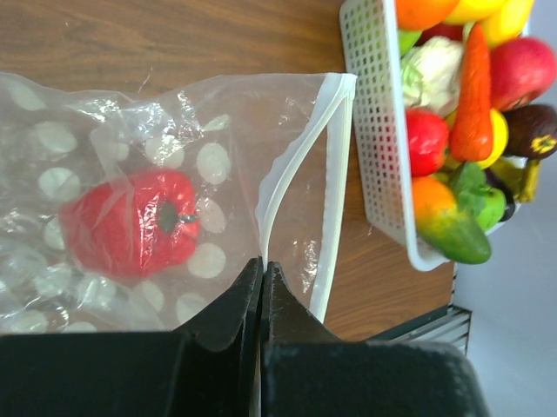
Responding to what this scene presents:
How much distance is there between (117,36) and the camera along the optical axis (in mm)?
278

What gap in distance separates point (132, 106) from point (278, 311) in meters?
0.256

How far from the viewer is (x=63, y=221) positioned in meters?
0.251

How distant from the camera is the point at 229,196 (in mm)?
284

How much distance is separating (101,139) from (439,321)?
2.036 ft

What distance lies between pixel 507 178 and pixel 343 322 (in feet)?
0.962

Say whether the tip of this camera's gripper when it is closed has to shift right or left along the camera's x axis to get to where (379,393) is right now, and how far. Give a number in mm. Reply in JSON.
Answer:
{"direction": "right", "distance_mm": 17}

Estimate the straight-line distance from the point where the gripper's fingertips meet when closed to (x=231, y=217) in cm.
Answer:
14.2

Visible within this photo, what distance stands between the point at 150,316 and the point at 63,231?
0.310 ft

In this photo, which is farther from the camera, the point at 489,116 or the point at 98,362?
the point at 489,116

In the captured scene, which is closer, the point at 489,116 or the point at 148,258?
the point at 148,258

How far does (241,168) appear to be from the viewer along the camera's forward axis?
0.284m

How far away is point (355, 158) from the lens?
1.446ft

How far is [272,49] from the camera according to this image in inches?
13.97

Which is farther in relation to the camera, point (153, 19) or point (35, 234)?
point (153, 19)

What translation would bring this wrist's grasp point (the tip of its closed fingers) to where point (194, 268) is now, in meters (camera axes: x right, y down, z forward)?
(-0.067, 0.023, 0.134)

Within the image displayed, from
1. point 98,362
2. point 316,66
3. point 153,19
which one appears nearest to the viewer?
point 98,362

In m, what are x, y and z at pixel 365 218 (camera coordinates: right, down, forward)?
(0.113, 0.010, 0.471)

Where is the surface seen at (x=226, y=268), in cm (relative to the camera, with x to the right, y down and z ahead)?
(-4.8, 4.7, 28.4)

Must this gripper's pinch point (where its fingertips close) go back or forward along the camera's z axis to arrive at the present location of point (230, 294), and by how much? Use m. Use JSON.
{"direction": "back", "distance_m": 0.048}

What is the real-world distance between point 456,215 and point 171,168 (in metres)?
0.282

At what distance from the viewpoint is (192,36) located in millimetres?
310

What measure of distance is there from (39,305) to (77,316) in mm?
27

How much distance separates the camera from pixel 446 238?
358 millimetres

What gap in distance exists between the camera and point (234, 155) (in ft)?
0.938

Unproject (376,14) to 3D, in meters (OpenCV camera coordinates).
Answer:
(0.088, -0.189, 0.322)

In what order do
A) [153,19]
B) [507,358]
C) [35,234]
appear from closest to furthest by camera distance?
[35,234] → [153,19] → [507,358]
